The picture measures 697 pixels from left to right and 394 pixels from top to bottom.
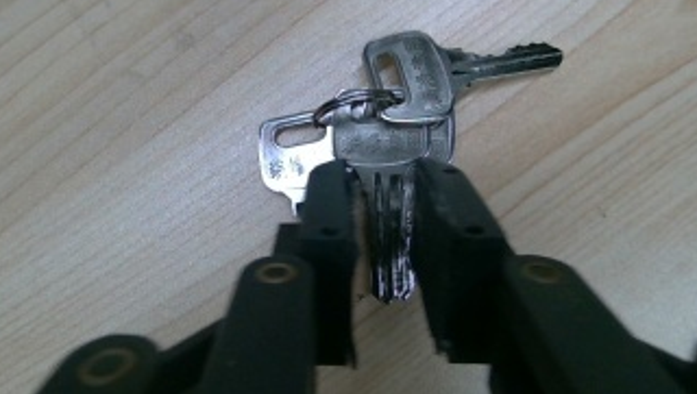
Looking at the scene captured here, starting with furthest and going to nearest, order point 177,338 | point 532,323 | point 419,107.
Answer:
point 177,338 → point 419,107 → point 532,323

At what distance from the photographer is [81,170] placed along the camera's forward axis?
0.395ft

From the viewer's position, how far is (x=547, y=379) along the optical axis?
5.7cm

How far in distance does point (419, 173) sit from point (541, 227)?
4.6cm

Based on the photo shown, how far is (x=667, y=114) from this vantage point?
0.12 metres

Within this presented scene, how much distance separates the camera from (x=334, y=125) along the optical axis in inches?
4.58

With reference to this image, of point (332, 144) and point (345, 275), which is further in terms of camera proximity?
point (332, 144)

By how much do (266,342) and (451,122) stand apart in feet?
0.25

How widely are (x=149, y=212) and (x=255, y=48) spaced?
0.05 metres

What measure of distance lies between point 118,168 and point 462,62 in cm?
9.3

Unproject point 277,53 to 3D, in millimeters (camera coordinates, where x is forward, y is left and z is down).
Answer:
(121, 19, -38)

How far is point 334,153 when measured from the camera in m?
0.10

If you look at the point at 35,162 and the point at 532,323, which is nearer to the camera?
the point at 532,323

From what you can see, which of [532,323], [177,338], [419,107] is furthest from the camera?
[177,338]

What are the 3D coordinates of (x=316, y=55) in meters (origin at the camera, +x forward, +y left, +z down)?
(0.121, 0.008, -0.037)

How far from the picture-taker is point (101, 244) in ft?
0.40

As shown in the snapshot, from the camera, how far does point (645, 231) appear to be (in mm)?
121

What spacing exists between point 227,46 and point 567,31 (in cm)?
8.9

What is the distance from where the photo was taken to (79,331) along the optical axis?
0.394 feet

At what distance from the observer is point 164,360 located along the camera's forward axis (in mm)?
61

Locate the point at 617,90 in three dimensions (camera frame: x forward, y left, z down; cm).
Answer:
(12.2, -6.9, -2.8)

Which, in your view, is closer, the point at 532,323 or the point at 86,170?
the point at 532,323
